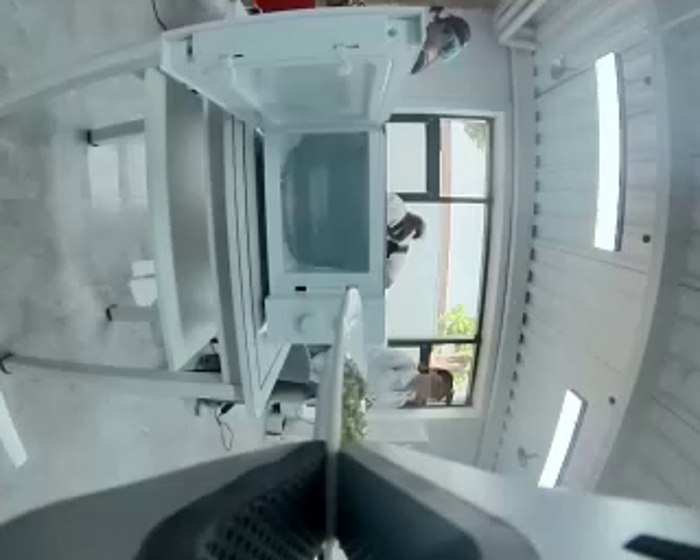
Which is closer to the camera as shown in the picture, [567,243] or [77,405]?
[77,405]

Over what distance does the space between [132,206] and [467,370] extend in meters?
3.65

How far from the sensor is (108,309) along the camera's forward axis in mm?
1036

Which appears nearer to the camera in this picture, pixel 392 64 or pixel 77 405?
pixel 392 64

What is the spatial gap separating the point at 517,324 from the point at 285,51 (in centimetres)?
357.9

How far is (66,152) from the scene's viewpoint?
809mm

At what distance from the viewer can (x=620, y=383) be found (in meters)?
1.86

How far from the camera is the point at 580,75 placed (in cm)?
208.6

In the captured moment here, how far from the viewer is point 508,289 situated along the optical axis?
319.6cm

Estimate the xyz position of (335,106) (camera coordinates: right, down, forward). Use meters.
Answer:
(-0.018, -0.244, 0.431)

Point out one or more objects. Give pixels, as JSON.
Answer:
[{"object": "plate", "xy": [344, 348]}]

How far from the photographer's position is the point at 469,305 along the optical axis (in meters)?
3.56

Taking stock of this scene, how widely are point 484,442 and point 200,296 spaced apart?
3909mm

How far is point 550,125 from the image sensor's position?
8.636 ft

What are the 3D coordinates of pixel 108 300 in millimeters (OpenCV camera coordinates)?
(-888, 77, 1037)

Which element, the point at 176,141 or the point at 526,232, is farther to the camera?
the point at 526,232

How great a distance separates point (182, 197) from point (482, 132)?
3346 millimetres

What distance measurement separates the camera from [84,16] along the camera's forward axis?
0.74 metres
